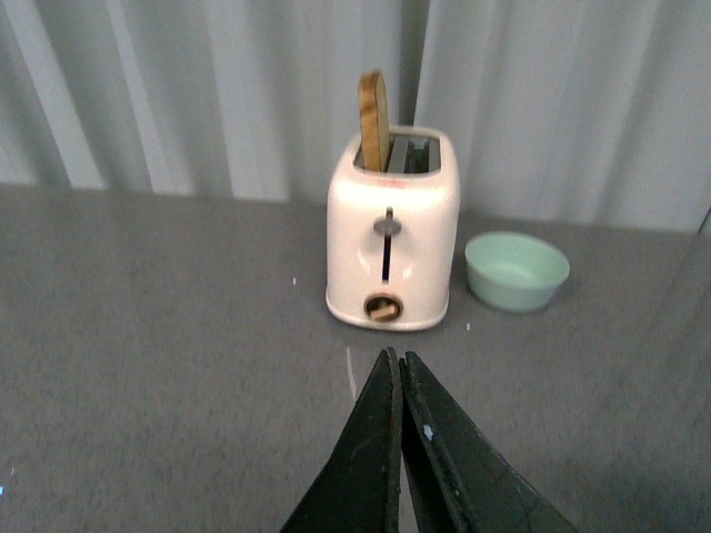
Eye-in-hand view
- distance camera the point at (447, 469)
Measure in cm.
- ~6.5 centimetres
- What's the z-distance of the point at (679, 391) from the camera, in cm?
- ~41.0 centimetres
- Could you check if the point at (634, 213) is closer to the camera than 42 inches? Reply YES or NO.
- YES
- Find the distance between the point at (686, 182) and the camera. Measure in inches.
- ~25.9 inches
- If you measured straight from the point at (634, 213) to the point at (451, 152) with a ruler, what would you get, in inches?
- ~15.7 inches
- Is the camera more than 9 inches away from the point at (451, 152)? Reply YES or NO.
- YES
